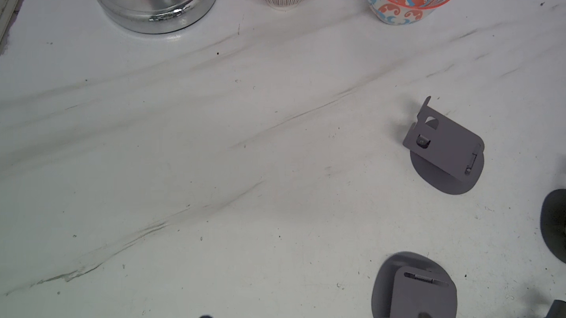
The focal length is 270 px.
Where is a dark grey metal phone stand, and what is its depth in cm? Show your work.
Pixel: (446, 148)
Endpoints: (421, 177), (462, 126)
Size in pixels = √((462 - 421)² + (177 - 126)²) = 65 px
Real size ≈ 6.8 cm
Distance = focal length · real size / size in pixels = 270 · 6.8 / 65 = 28.2 cm
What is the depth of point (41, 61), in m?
0.29
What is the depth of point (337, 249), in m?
0.26
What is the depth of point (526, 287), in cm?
26.8
